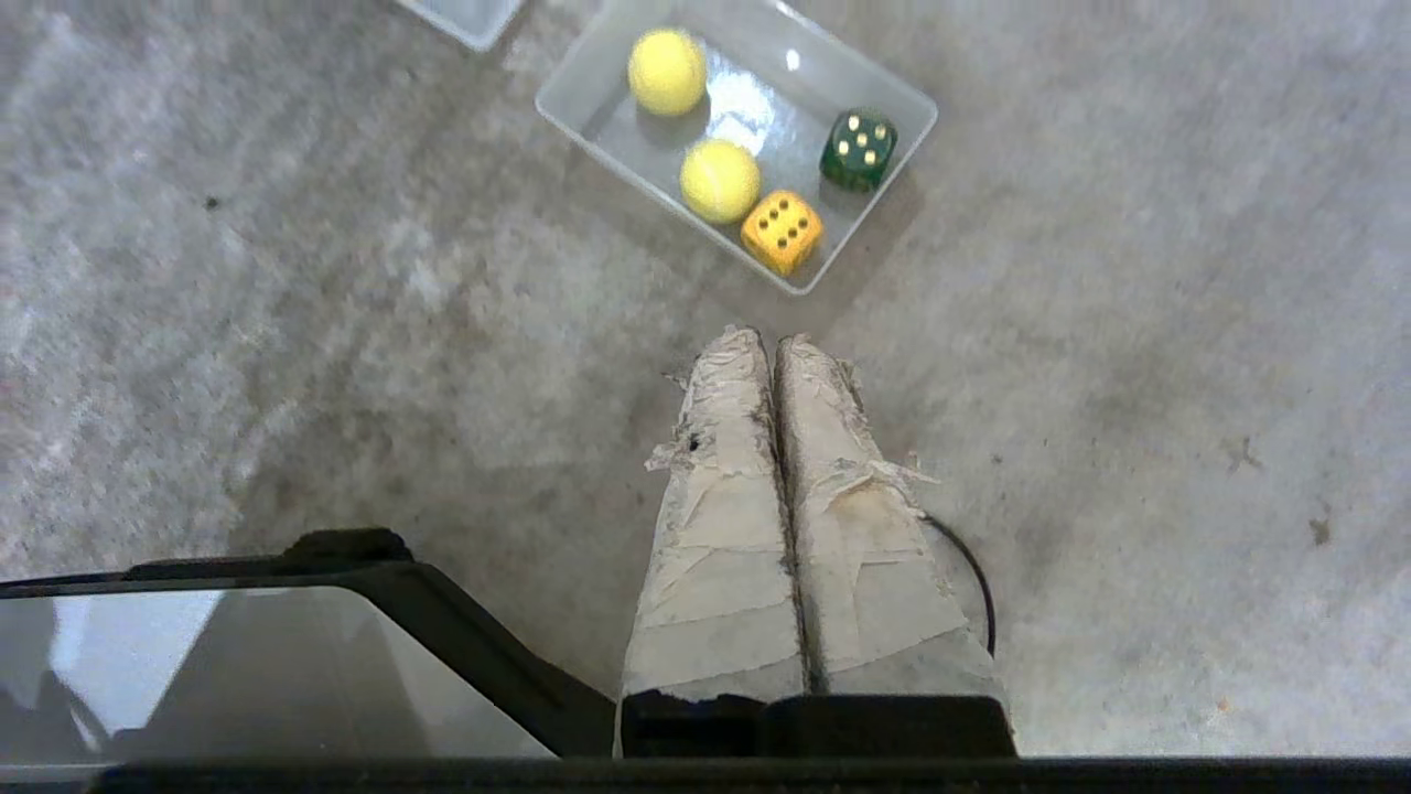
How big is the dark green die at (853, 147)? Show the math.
Physical size: about 5.0 cm
Edges: (829, 138), (888, 161)
Size in pixels = sqrt((888 - 829)^2 + (161 - 138)^2) = 63 px
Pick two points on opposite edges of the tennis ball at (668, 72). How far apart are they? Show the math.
Physical size: about 6.3 cm
Edges: (628, 72), (706, 72)
Size in pixels = 706 - 628 = 78 px
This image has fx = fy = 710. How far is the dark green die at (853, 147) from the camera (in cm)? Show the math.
Distance from the camera = focal length * physical size / size in pixels = 710 * 5.0 / 63 = 56.3 cm
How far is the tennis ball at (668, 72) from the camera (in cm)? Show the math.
Distance from the camera = focal length * physical size / size in pixels = 710 * 6.3 / 78 = 57.3 cm
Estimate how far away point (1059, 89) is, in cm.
59.4
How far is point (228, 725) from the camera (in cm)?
36.9
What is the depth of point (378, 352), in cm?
62.8
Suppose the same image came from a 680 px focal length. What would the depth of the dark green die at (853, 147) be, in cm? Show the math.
Distance from the camera = focal length * physical size / size in pixels = 680 * 5.0 / 63 = 54.0 cm
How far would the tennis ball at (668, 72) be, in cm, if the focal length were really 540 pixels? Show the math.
Distance from the camera = focal length * physical size / size in pixels = 540 * 6.3 / 78 = 43.6 cm
